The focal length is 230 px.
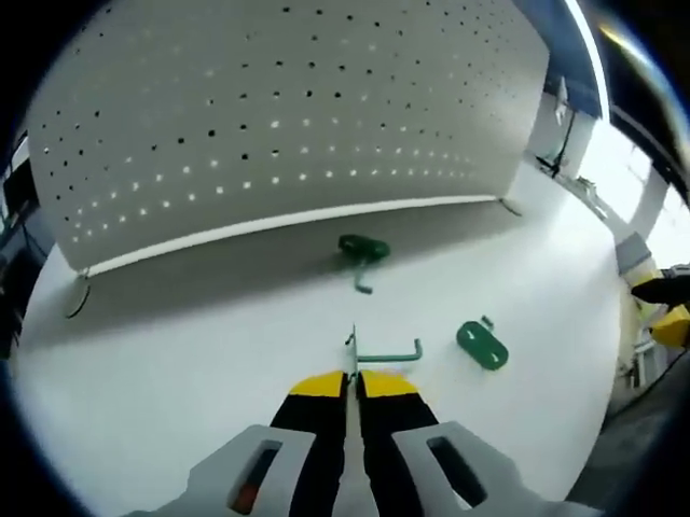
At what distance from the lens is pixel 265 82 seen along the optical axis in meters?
0.12

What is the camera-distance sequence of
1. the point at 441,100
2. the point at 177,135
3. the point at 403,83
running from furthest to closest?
the point at 441,100
the point at 403,83
the point at 177,135

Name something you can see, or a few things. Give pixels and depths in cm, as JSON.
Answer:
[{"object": "white table", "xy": [162, 355], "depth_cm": 10.8}, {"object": "white pegboard", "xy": [270, 119], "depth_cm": 14.7}, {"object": "green hook", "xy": [387, 358], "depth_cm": 13.4}]

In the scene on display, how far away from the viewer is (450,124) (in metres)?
0.22

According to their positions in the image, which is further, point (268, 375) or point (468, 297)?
point (468, 297)

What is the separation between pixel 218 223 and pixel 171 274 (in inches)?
2.56

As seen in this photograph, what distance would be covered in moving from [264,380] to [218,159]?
6.54 inches

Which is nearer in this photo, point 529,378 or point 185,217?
point 529,378

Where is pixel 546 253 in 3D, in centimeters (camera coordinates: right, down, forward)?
(31.6, -1.6, 26.6)

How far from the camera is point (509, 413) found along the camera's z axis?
0.11 metres

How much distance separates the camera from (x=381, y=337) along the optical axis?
0.485 feet

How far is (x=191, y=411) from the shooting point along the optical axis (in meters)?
0.09

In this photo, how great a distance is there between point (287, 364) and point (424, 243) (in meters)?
0.17

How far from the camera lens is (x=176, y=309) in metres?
0.14

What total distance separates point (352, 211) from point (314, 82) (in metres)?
0.15

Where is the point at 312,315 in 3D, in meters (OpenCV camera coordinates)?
(-0.025, 0.036, 0.154)

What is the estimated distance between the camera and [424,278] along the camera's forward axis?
7.63 inches

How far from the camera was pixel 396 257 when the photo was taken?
0.21m
